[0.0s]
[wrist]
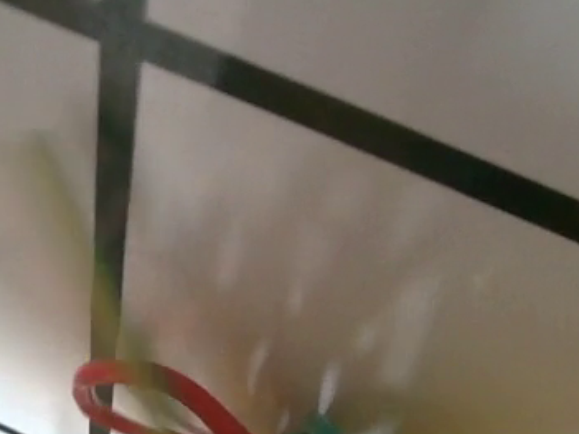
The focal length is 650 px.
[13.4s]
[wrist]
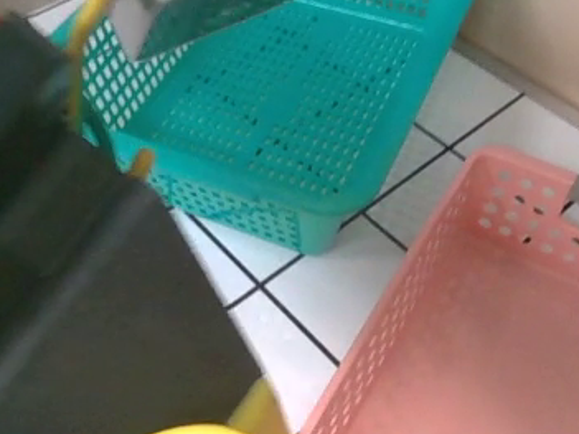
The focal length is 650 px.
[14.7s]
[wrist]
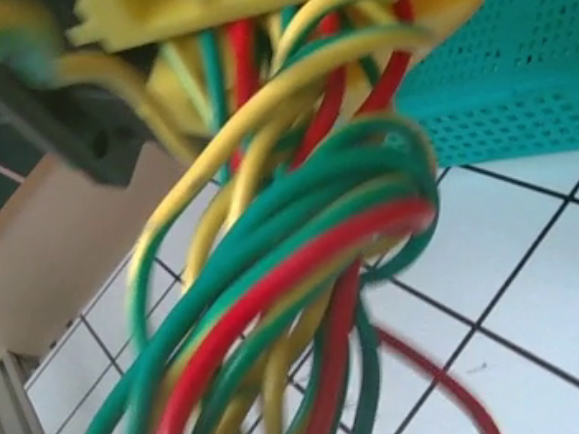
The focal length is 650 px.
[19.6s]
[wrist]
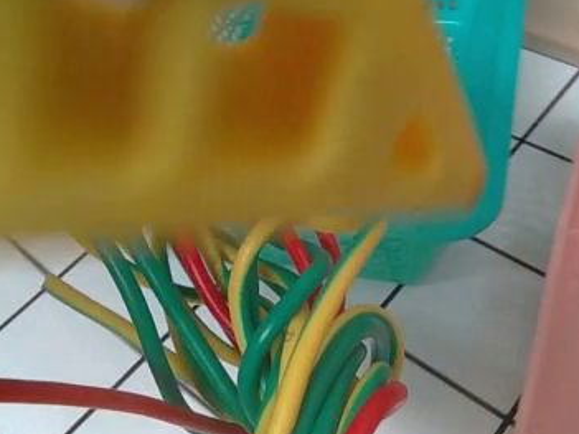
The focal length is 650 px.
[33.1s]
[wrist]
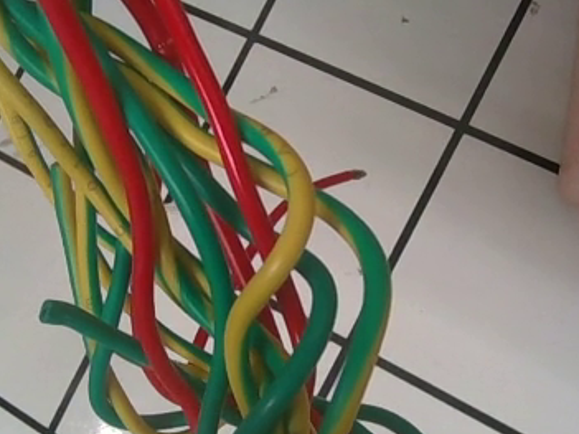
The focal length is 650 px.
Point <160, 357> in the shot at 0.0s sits 8.8 centimeters from the camera.
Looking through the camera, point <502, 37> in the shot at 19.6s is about 41.7 centimeters away.
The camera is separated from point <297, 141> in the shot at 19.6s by 4.7 centimeters.
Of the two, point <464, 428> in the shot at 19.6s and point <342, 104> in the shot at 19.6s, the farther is point <464, 428> in the shot at 19.6s.
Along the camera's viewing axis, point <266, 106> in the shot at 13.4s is 56.8 centimeters out.
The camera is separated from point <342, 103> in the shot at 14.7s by 9.1 centimeters.
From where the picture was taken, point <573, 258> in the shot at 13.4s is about 44.0 centimeters away.
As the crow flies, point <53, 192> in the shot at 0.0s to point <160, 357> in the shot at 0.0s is 2.9 centimeters.
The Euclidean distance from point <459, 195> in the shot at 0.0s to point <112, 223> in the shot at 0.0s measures 3.8 centimeters.
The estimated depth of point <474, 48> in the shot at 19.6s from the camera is 52.7 centimeters.
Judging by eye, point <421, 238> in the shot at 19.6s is 33.2 centimeters from the camera.
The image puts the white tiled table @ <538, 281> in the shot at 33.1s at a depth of 25.4 centimeters.
